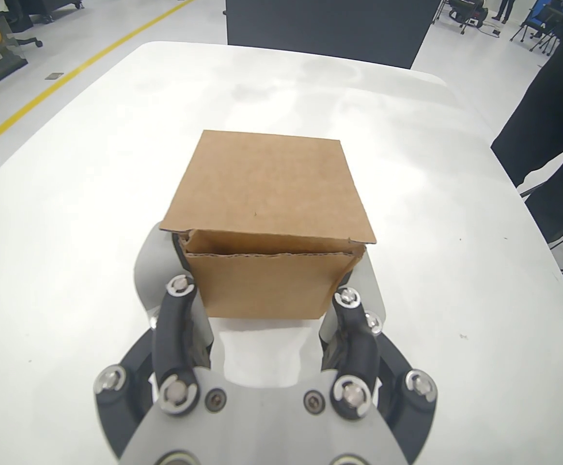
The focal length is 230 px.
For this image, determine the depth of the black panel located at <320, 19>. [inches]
32.5
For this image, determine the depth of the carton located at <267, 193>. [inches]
3.9
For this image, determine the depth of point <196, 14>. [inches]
112.2
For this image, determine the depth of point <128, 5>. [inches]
119.8
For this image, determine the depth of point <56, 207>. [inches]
7.7
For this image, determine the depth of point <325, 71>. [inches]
16.2
